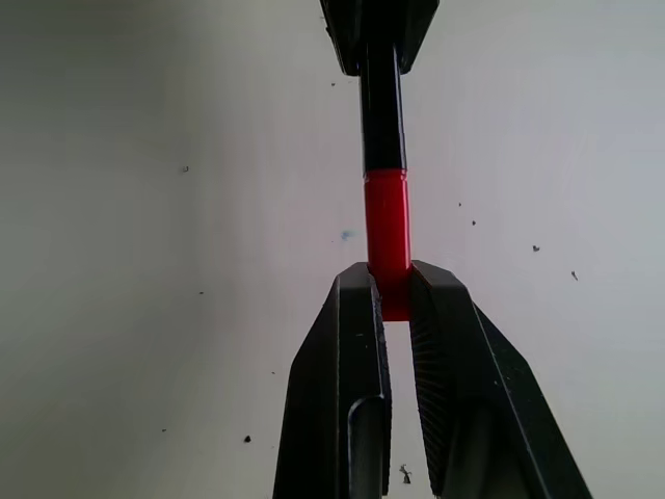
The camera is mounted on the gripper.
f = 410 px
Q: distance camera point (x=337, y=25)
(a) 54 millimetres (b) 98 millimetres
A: b
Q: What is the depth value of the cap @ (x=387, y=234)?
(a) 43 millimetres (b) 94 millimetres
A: b
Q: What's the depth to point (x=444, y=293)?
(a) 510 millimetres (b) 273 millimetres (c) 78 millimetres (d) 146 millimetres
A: c
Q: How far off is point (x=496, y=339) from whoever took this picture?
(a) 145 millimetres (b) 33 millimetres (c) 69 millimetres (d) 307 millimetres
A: c
